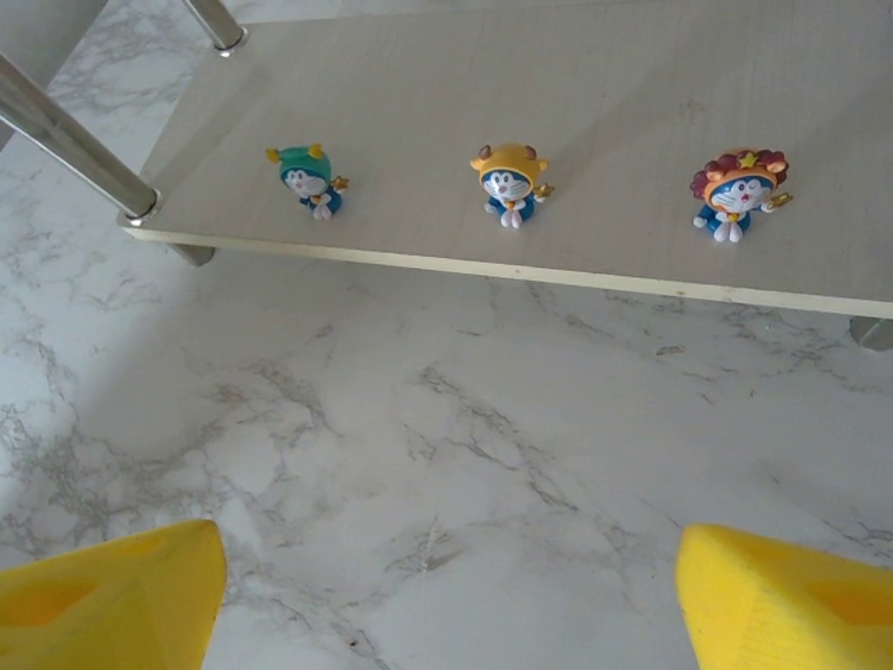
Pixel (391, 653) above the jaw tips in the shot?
No.
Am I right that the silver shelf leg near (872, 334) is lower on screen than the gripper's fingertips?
No.
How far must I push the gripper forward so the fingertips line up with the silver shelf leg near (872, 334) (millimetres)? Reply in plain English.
Ignoring sideways offset, the silver shelf leg near (872, 334) is ahead of the fingertips along the approach axis by 192 millimetres.
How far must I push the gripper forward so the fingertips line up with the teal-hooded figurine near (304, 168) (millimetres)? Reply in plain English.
Ignoring sideways offset, the teal-hooded figurine near (304, 168) is ahead of the fingertips along the approach axis by 247 millimetres.
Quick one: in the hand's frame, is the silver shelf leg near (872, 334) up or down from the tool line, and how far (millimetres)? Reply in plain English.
In the gripper's own frame, the vertical correction needed to align with the silver shelf leg near (872, 334) is 44 millimetres down.
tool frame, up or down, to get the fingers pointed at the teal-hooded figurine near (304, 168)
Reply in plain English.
In the gripper's own frame, pointing straight at the teal-hooded figurine near (304, 168) requires the gripper to move up.
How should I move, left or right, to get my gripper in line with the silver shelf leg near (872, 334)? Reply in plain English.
Relative to the gripper, the silver shelf leg near (872, 334) is on the right.
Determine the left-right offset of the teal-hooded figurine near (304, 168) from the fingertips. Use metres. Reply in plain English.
The lateral offset of the teal-hooded figurine near (304, 168) from the gripper fingertips is 0.082 metres left.
